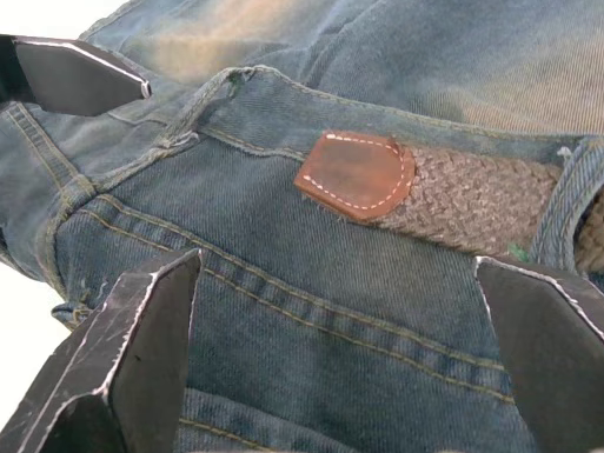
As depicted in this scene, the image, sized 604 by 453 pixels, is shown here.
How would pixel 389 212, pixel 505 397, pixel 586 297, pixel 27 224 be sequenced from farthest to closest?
pixel 27 224
pixel 389 212
pixel 505 397
pixel 586 297

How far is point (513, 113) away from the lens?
6.84 inches

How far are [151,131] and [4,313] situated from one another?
10.5cm

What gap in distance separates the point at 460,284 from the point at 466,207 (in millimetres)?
26

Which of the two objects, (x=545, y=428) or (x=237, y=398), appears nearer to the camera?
(x=545, y=428)

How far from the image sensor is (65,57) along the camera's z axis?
0.16 metres

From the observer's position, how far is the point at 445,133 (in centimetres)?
17.2

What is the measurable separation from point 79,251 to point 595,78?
0.21m

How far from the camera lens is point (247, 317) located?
5.72 inches

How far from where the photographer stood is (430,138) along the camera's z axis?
0.17m

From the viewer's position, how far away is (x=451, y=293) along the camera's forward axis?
0.432 ft

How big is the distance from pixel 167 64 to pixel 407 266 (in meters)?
0.22

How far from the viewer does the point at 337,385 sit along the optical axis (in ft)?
0.42

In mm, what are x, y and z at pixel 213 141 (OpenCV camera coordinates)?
(-38, -36, 198)

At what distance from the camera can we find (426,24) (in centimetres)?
22.0

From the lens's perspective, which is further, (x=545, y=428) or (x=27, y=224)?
(x=27, y=224)

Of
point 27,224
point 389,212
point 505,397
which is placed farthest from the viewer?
point 27,224

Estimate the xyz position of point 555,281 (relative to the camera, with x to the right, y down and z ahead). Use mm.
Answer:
(43, 9, 78)

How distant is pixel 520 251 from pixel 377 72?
113 millimetres

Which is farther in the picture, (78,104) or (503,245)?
(78,104)

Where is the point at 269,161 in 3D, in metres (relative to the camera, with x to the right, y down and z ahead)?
(-0.013, -0.025, 0.180)

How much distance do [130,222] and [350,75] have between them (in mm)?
117

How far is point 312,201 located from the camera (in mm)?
163
